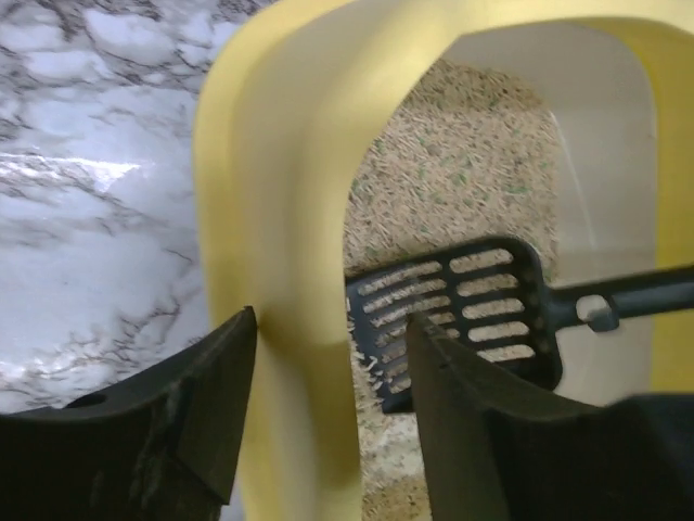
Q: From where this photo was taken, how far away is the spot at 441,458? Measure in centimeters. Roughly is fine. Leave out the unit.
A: 8
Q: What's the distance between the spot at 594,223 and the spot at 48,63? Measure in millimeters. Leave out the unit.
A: 345
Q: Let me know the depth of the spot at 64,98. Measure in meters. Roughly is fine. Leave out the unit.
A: 0.20
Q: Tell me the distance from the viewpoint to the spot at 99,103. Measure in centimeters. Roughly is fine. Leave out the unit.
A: 21
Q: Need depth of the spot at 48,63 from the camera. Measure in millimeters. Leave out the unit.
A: 199
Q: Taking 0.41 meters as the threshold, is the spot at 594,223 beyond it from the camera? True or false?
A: false
